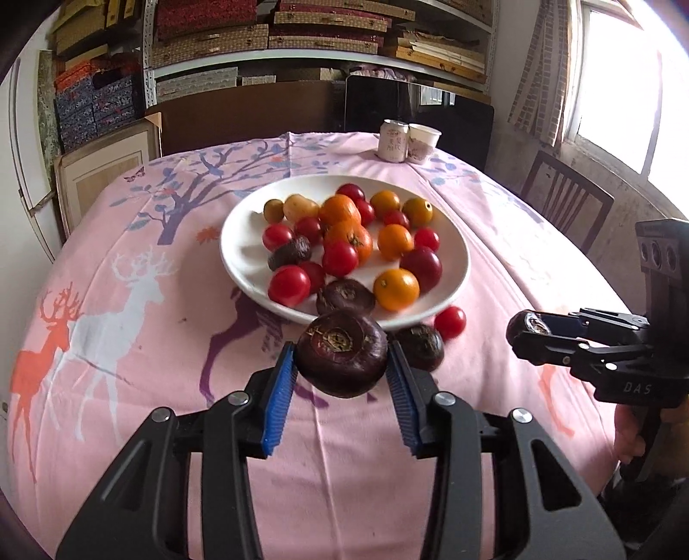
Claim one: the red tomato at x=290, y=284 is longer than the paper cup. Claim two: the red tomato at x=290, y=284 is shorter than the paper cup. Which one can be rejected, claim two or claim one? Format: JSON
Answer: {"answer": "claim one"}
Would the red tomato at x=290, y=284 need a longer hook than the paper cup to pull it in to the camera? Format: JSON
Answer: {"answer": "no"}
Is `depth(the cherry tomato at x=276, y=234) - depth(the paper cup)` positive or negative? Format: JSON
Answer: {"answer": "negative"}
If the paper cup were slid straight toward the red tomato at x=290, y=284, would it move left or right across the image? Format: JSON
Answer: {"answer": "left"}
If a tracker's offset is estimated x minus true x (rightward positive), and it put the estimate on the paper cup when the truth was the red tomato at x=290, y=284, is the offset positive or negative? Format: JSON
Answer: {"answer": "positive"}
